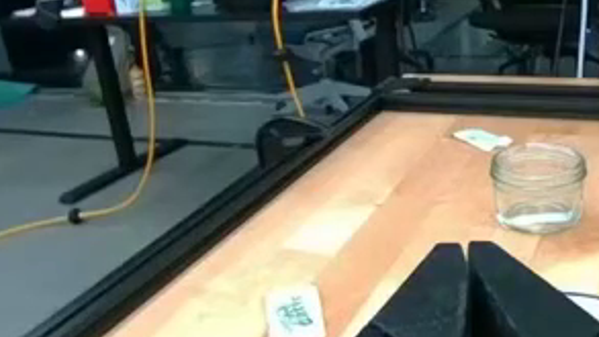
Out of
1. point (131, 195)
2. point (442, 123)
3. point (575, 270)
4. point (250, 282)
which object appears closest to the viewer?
point (575, 270)

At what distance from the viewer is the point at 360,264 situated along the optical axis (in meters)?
0.474

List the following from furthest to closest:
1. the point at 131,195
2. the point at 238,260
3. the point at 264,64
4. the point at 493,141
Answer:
the point at 264,64 > the point at 131,195 > the point at 493,141 > the point at 238,260

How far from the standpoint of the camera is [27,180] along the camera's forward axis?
133.73 inches

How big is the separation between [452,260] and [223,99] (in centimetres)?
425.0

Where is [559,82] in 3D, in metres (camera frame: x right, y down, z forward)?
(0.333, -0.110, 0.809)

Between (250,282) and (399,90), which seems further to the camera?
(399,90)

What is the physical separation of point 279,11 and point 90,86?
2763mm

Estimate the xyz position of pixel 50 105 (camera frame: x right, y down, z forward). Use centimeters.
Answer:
(-166.5, -43.2, 473.7)

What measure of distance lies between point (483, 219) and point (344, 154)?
20.8 cm

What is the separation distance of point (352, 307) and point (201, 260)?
0.140 meters

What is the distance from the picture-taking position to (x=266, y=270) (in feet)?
1.586

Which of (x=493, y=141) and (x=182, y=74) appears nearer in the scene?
(x=493, y=141)

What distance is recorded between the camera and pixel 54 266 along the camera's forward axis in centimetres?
252.1

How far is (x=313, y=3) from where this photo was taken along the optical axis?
2246 millimetres

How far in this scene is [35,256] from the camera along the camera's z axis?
2.614 metres

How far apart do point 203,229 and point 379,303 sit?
0.169m

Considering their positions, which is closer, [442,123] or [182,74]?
[442,123]

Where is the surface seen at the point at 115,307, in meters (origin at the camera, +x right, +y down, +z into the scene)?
(-0.116, 0.089, 0.446)

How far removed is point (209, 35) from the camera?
4169 mm

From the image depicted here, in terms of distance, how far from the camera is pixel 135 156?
3.433 m

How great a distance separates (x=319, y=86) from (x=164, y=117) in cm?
96.1

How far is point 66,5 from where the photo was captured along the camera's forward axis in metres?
2.795
